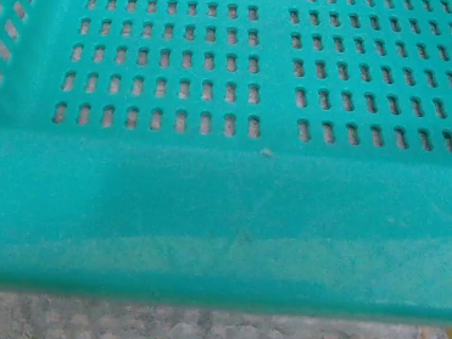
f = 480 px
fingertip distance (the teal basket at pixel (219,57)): 11.8 cm
